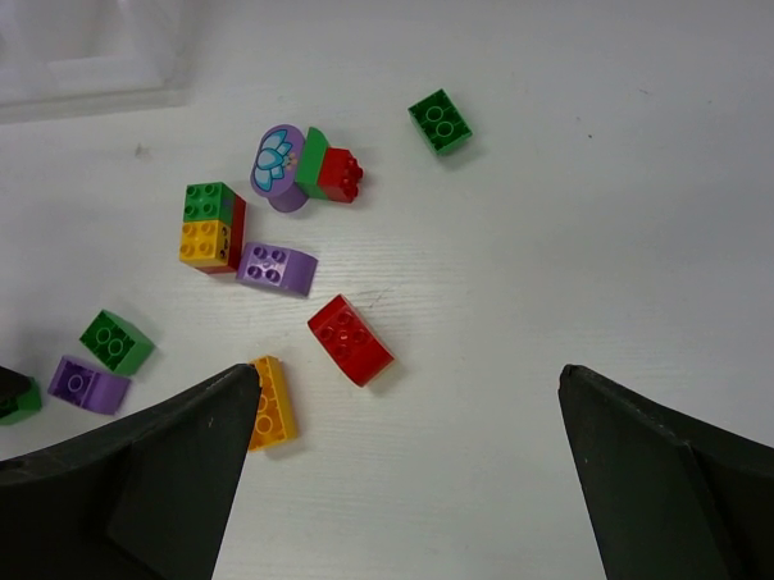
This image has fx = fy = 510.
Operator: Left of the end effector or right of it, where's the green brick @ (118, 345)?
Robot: left
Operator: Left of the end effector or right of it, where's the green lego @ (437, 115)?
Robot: right
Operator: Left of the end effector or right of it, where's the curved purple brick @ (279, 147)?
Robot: left
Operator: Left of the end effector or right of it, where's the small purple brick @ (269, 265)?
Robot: left
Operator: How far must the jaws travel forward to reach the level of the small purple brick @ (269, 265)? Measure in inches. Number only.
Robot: 8
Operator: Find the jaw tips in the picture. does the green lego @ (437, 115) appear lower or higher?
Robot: higher
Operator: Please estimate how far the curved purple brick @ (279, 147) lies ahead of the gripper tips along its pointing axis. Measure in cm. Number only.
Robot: 27
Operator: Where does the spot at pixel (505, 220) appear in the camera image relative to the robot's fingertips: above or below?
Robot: above
